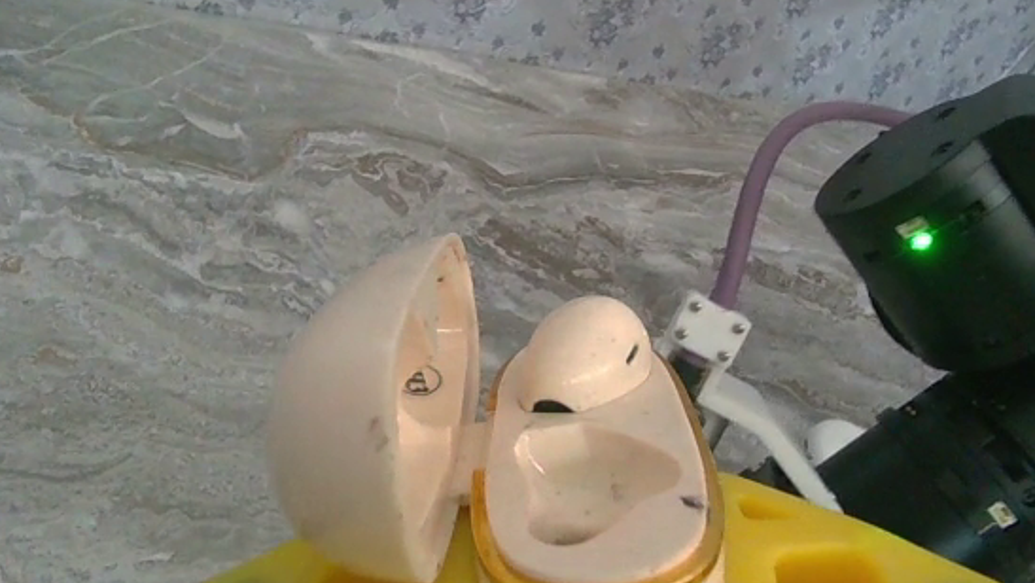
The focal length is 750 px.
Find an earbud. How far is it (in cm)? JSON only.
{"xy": [587, 358], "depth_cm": 8.1}
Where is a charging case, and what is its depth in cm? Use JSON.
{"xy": [583, 474], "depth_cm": 7.0}
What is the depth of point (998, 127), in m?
0.18
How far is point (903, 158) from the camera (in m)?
0.21
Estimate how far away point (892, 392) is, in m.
0.46
